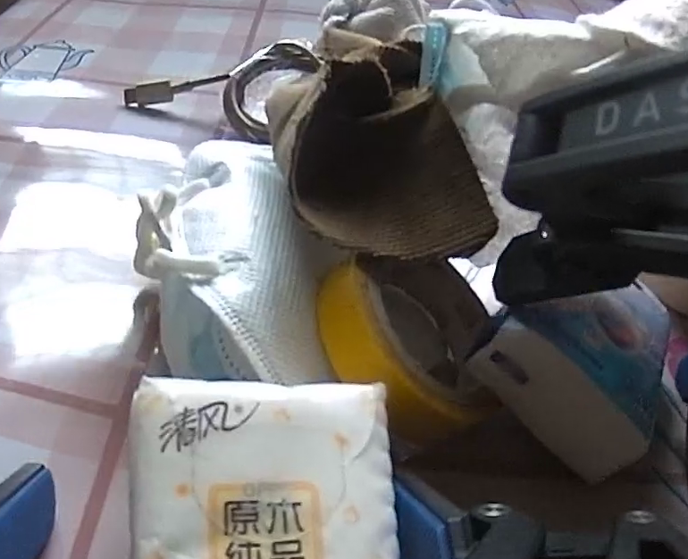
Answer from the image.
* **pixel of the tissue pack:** (263, 531)
